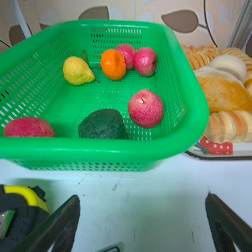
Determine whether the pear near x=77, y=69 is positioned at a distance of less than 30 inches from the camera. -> yes
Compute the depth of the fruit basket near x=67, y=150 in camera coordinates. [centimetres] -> 10.7 centimetres
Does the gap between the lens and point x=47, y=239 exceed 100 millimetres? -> no
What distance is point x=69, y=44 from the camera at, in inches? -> 14.1 inches
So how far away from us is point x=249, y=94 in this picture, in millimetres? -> 228 millimetres
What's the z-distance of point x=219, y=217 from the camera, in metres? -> 0.071 metres
